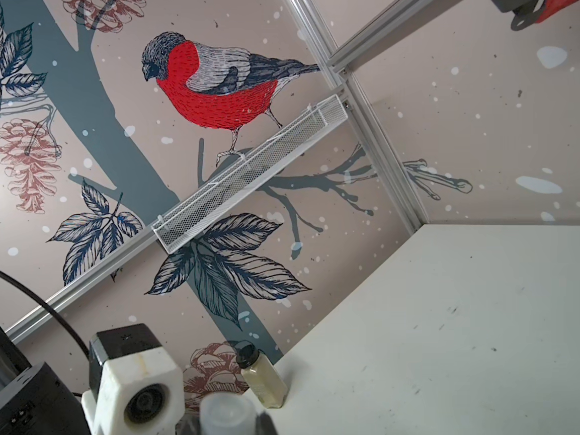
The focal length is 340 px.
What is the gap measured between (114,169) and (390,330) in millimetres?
590

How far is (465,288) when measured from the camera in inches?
24.35

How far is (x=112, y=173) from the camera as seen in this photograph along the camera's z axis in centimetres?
63.6

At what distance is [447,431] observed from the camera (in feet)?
1.39

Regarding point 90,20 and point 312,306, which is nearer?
point 90,20

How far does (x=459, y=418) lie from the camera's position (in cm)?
43.3

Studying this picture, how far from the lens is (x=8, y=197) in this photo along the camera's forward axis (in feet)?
1.81

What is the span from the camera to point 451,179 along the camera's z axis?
801 millimetres

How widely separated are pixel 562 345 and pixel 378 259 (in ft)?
1.51

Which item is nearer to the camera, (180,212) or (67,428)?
(67,428)

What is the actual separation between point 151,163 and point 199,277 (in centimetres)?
24.8

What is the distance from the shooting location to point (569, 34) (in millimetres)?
542

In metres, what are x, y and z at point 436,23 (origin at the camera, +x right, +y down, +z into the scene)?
(0.238, -0.305, 0.651)

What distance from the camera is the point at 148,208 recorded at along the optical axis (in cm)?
66.5

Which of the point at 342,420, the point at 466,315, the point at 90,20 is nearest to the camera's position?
the point at 342,420

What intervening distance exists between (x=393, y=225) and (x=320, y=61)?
0.41 meters

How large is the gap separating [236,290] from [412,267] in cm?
37.0

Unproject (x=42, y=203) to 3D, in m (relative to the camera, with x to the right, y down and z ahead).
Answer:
(-0.475, -0.026, 0.577)

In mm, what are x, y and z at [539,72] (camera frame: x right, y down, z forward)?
(355, -197, 588)

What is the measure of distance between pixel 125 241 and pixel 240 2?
1.783 feet

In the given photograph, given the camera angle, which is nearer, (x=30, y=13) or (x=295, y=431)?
(x=295, y=431)

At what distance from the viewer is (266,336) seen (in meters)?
0.77

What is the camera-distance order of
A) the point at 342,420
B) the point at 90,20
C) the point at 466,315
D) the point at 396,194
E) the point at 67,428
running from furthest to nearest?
the point at 396,194 → the point at 90,20 → the point at 466,315 → the point at 342,420 → the point at 67,428
